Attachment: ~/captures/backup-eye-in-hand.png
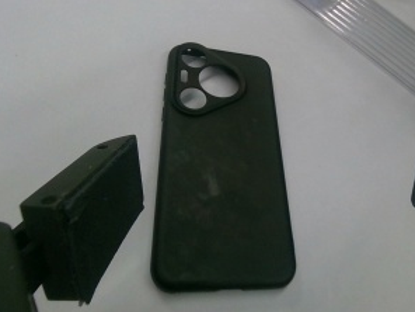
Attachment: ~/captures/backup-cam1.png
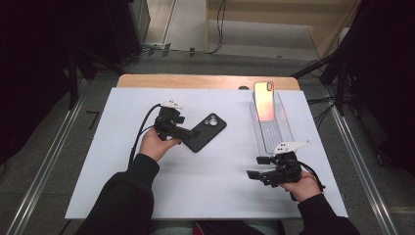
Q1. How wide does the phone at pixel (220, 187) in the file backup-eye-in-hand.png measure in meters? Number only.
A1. 0.076

